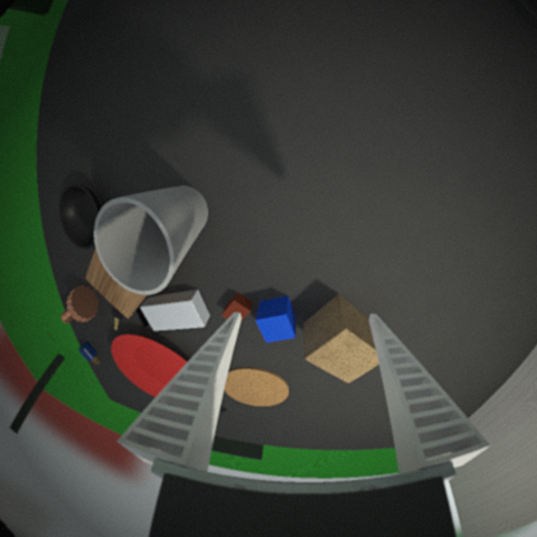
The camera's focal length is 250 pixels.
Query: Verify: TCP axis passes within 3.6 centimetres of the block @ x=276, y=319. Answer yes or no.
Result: no
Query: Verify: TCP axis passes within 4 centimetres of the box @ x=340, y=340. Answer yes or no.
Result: no
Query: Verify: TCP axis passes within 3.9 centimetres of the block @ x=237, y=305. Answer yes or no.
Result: no
